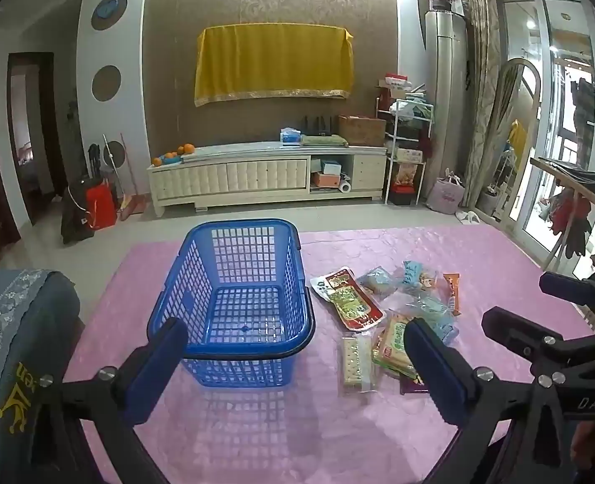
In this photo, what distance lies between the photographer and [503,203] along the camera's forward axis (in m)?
1.878

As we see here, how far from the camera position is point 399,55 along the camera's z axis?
1.558m

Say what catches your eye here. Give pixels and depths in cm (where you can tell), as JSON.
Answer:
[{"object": "white TV cabinet", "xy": [265, 173], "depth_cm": 162.6}, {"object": "grey-blue cover", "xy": [12, 339]}, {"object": "empty blue plastic basket", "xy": [240, 298], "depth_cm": 43.6}, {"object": "pink tablecloth", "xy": [249, 443], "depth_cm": 22.2}]

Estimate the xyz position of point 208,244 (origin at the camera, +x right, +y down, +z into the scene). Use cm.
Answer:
(-15.1, 0.3, 41.5)

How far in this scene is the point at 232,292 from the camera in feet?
1.465

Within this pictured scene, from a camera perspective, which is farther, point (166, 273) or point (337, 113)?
point (337, 113)

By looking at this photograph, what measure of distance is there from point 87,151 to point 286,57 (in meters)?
1.752

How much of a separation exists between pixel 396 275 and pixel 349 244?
0.472 ft

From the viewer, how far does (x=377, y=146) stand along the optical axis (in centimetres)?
169.5

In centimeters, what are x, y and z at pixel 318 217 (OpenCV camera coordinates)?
(13.4, -15.5, 163.2)

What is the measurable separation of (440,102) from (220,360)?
2072 millimetres

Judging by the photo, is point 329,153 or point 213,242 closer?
point 213,242

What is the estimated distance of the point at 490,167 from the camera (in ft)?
5.627

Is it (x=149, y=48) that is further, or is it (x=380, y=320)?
(x=149, y=48)

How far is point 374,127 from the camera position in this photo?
1.624m

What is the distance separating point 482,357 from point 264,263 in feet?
1.376

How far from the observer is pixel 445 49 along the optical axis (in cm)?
125.3

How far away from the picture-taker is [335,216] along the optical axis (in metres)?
1.647
